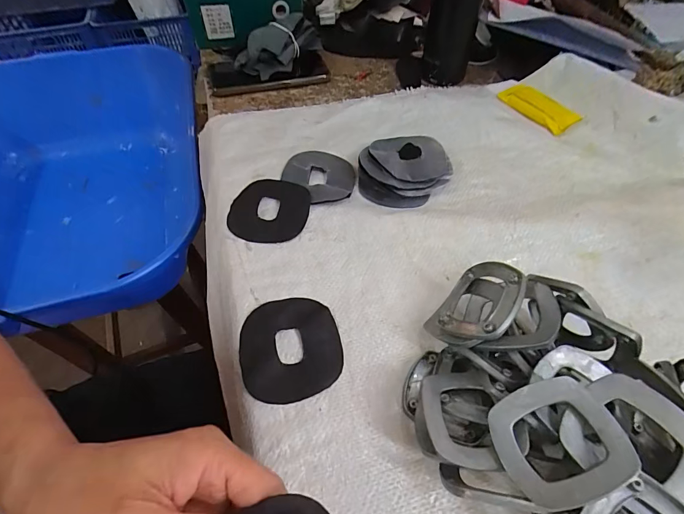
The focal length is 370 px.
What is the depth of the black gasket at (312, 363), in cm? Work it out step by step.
Opposite edges: (292, 297), (292, 403)
True size ~ 8.1 cm
Size in pixels = 403 - 297 = 106 px
Depth = focal length * true size / size in pixels = 370 * 8.1 / 106 = 28.3 cm
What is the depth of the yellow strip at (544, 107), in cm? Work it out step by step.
Opposite edges: (506, 89), (570, 127)
True size ~ 9.9 cm
Size in pixels = sqrt((570 - 506)**2 + (127 - 89)**2) = 74 px
Depth = focal length * true size / size in pixels = 370 * 9.9 / 74 = 49.5 cm
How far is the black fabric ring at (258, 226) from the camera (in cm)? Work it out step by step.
Opposite edges: (228, 211), (309, 211)
True size ~ 8.0 cm
Size in pixels = 309 - 228 = 81 px
Depth = focal length * true size / size in pixels = 370 * 8.0 / 81 = 36.5 cm
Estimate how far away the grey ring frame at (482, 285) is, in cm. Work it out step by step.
Opposite edges: (511, 265), (450, 344)
True size ~ 7.2 cm
Size in pixels = sqrt((511 - 450)**2 + (344 - 265)**2) = 100 px
Depth = focal length * true size / size in pixels = 370 * 7.2 / 100 = 26.6 cm
